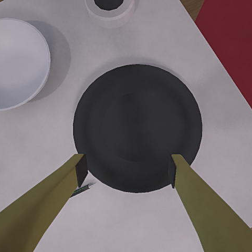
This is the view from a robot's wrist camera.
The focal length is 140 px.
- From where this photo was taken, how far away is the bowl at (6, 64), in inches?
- 10.7 in.
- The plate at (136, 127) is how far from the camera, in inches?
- 9.3 in.
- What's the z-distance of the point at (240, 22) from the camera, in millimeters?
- 463 mm.
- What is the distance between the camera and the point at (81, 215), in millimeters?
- 233 mm.
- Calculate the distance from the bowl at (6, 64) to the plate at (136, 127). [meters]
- 0.265 m.
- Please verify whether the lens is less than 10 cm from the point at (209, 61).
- No.
